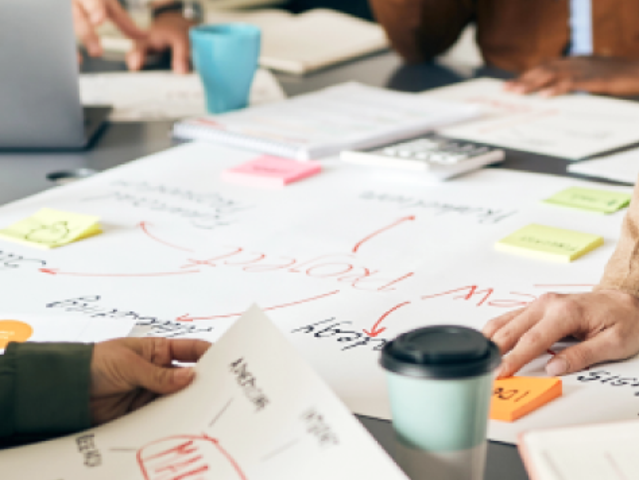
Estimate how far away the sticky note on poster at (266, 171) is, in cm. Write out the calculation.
Edges: (223, 176), (320, 167)
Real span ≈ 10.3 cm
Span in pixels = √((320 - 223)² + (176 - 167)²) = 97 px
Focal length ≈ 1250 px
Depth = focal length × real span / span in pixels = 1250 × 10.3 / 97 = 132.7 cm
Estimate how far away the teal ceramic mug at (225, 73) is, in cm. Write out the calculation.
Edges: (225, 22), (225, 112)
Real span ≈ 11.0 cm
Span in pixels = 112 - 22 = 90 px
Depth = focal length × real span / span in pixels = 1250 × 11.0 / 90 = 152.8 cm
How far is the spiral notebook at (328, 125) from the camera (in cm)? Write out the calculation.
Edges: (174, 132), (479, 107)
Real span ≈ 35.9 cm
Span in pixels = √((479 - 174)² + (132 - 107)²) = 306 px
Depth = focal length × real span / span in pixels = 1250 × 35.9 / 306 = 146.7 cm
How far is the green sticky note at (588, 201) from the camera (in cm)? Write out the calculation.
Edges: (547, 197), (627, 207)
Real span ≈ 7.9 cm
Span in pixels = √((627 - 547)² + (207 - 197)²) = 81 px
Depth = focal length × real span / span in pixels = 1250 × 7.9 / 81 = 121.9 cm
